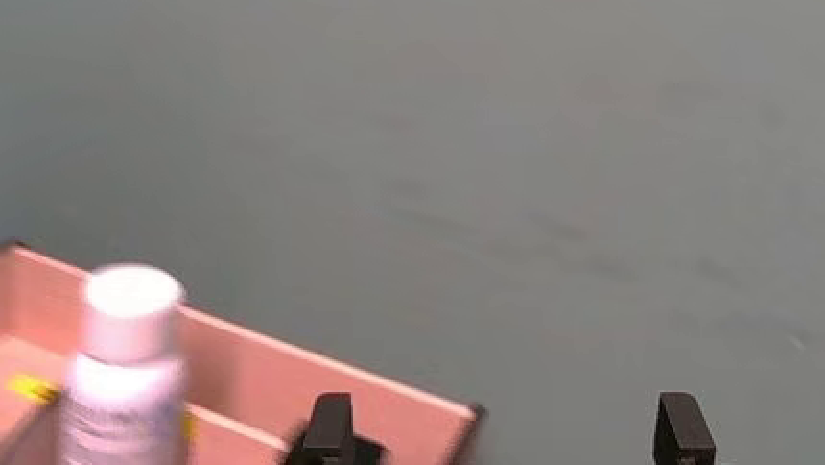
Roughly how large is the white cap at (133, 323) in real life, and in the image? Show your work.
Physical size ≈ 3.9 cm
Edges: (133, 264), (133, 362)
Size in the image = 362 - 264 = 98 px
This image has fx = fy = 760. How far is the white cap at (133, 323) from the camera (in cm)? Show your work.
Distance = focal length · physical size / size in the image = 760 · 3.9 / 98 = 30.2 cm
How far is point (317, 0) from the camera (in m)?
0.503
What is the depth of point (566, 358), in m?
0.500
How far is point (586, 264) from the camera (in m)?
0.482
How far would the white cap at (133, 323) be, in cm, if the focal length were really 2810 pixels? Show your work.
Distance = focal length · physical size / size in the image = 2810 · 3.9 / 98 = 111.8 cm
